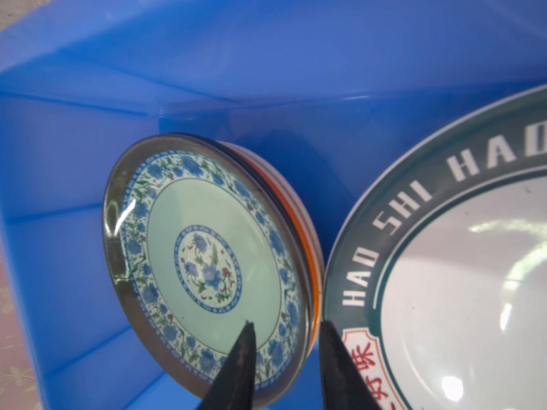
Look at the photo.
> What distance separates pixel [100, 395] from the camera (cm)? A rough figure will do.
18
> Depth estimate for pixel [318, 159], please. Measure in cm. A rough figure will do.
13
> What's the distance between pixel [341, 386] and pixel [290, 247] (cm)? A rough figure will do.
5
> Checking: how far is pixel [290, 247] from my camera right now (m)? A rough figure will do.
0.10
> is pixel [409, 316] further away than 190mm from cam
No
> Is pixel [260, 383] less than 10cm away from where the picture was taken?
No
